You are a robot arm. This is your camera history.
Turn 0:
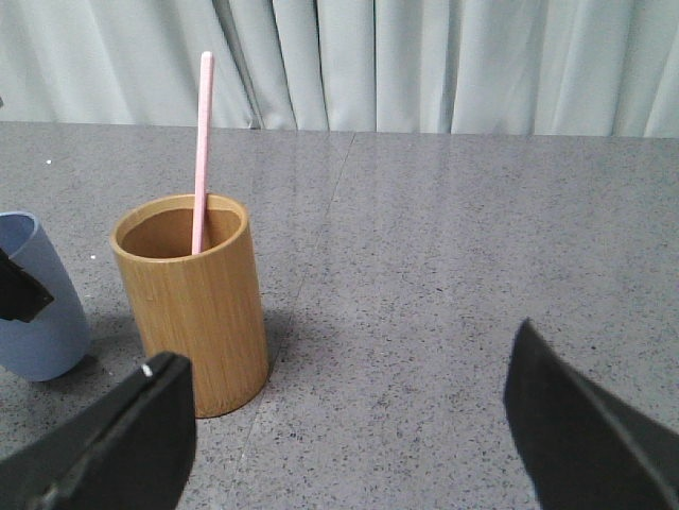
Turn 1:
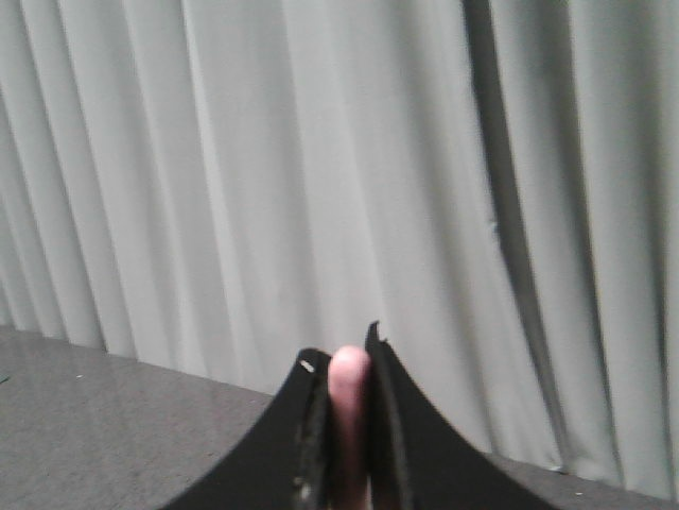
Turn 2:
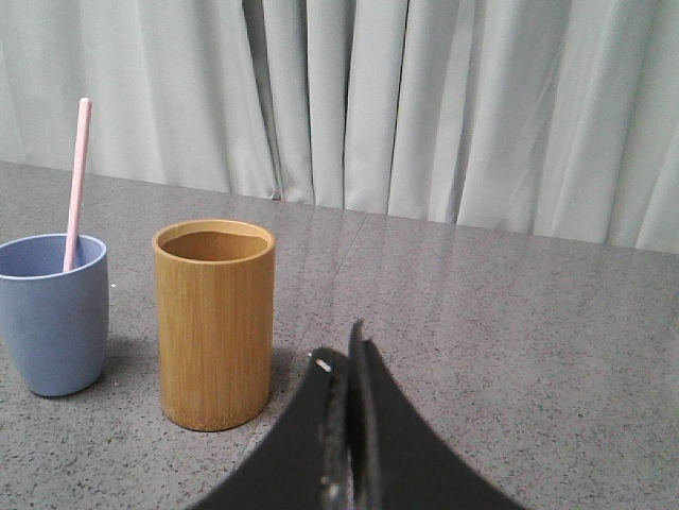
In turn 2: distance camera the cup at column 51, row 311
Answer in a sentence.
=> The z-distance from the camera to the cup at column 51, row 311 is 14.0 inches.
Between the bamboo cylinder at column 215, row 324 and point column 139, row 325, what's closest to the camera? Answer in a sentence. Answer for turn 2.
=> Comparing the bamboo cylinder at column 215, row 324 and point column 139, row 325, the smaller distance from the camera belongs to the bamboo cylinder at column 215, row 324.
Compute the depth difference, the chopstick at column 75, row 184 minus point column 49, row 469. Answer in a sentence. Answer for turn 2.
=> The distance from the camera to the chopstick at column 75, row 184 minus the distance to point column 49, row 469 comes out to 2.0 inches.
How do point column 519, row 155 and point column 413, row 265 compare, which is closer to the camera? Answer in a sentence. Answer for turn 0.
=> Of point column 519, row 155 and point column 413, row 265, the shallower in depth is point column 413, row 265.
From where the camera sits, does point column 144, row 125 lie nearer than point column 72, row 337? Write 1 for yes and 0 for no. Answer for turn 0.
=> 0
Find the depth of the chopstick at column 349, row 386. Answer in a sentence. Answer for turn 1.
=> The camera is separated from the chopstick at column 349, row 386 by 3.8 inches.
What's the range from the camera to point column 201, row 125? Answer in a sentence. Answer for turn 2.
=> The image puts point column 201, row 125 at a depth of 33.1 inches.
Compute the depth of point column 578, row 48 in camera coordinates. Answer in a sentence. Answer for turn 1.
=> The camera sees point column 578, row 48 at a depth of 19.7 inches.
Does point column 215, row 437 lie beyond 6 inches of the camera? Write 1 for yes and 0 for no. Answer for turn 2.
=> 1
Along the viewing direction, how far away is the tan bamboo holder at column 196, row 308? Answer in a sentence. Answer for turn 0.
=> In camera coordinates, the tan bamboo holder at column 196, row 308 has a depth of 12.1 inches.
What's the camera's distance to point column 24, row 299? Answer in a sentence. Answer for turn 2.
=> The distance from the camera to point column 24, row 299 comes out to 13.6 inches.
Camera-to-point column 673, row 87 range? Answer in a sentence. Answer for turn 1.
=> Relative to the camera, point column 673, row 87 sits at a depth of 19.2 inches.
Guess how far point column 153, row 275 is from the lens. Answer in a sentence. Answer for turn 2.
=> The image puts point column 153, row 275 at a depth of 23.0 inches.
